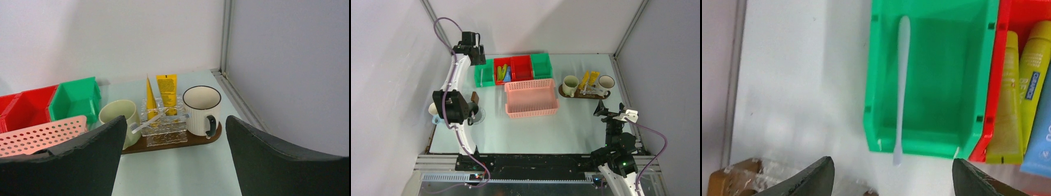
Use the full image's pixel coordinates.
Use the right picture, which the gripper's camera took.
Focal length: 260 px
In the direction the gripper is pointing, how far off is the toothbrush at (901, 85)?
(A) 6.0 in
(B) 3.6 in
(A)
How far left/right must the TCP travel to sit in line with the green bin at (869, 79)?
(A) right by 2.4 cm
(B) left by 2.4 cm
(B)
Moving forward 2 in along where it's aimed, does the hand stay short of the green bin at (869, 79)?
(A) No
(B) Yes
(B)
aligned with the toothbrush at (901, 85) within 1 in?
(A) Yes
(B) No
(B)
